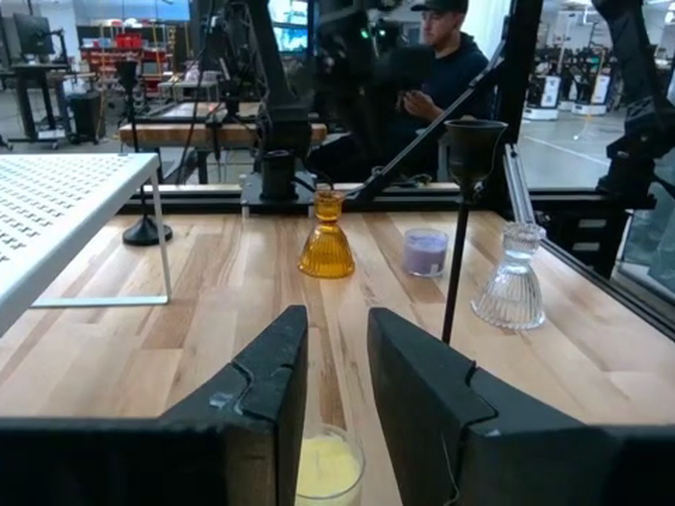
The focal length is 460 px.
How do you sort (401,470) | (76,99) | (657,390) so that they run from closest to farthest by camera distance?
(401,470), (657,390), (76,99)

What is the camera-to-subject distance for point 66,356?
36.3cm

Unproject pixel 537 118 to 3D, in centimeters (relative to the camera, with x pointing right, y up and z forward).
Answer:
(148.2, 99.9, 351.3)

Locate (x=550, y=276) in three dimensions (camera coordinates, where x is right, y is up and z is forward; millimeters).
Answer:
(250, -28, 558)

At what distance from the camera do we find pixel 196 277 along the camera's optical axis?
0.52 metres

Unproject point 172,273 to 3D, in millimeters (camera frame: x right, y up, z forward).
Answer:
(-195, -24, 522)

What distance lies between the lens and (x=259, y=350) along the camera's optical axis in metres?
0.08

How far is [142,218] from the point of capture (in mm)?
646

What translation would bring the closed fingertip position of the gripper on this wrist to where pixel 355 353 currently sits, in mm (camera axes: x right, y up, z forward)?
(13, -66, 282)

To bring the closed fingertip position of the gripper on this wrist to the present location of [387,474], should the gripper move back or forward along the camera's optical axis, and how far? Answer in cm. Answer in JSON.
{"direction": "forward", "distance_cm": 17.4}

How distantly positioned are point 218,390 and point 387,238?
1.958 ft

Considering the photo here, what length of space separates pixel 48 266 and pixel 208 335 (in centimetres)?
21.2

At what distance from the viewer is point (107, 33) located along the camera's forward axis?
3.15 metres

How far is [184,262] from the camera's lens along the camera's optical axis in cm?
55.1

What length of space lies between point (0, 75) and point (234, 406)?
13.624 ft

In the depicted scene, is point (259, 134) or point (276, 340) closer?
point (276, 340)

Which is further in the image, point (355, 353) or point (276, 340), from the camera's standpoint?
point (355, 353)

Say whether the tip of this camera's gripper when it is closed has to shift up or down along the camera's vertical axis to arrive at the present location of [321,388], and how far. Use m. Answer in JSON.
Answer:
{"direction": "down", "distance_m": 0.085}

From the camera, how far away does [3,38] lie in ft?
10.07

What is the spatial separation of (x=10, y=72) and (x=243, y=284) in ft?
12.16

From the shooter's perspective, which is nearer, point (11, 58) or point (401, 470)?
point (401, 470)

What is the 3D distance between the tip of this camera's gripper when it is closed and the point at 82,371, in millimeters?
323

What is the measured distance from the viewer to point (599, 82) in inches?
133.96

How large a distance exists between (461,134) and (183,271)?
0.37 m

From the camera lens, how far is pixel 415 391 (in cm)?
7.5

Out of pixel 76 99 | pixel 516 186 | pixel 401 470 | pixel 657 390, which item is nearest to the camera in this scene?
pixel 401 470

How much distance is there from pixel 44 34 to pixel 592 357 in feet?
13.07
